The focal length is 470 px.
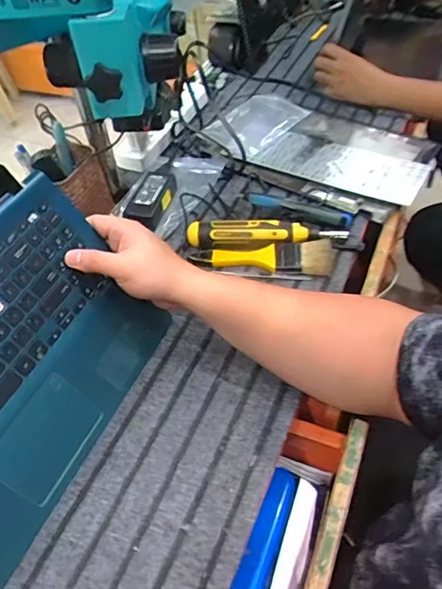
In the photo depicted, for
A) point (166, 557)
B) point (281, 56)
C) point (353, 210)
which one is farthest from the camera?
point (281, 56)

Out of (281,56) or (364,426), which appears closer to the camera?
(364,426)

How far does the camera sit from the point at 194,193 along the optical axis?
731 mm

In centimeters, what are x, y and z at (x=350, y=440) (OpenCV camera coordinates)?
(13.3, 15.1, 48.2)

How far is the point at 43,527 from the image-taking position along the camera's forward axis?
441 millimetres

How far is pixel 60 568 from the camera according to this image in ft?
1.370

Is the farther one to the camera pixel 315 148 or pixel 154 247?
pixel 315 148

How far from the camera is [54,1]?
0.446 metres

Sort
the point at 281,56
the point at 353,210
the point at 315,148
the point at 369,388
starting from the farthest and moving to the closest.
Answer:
the point at 281,56 > the point at 315,148 > the point at 353,210 > the point at 369,388

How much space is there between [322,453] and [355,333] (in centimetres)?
16.7

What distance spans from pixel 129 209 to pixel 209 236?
13.8 centimetres

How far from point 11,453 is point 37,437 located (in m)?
0.027

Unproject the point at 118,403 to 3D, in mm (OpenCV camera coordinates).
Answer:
(-113, 121, 517)

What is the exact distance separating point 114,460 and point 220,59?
90.5 cm

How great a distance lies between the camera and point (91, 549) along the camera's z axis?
1.397 ft

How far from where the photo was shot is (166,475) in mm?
466

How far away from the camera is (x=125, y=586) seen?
1.332 feet

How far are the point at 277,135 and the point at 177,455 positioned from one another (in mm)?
595

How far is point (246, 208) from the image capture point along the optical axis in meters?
0.714

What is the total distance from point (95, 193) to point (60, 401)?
0.323 m

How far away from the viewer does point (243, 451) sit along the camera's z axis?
477 mm

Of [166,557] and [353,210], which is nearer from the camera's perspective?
[166,557]

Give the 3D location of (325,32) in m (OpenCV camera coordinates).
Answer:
(0.285, -0.714, 1.277)
